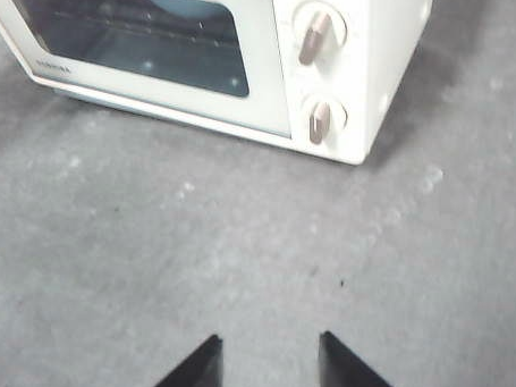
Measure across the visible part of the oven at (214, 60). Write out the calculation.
Physical size ≈ 37.7 cm
Endpoints: (17, 60), (409, 60)
Size in the image = 409 - 17 = 392 px
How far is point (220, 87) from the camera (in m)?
0.43
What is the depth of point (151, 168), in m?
0.49
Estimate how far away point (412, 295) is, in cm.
38.5
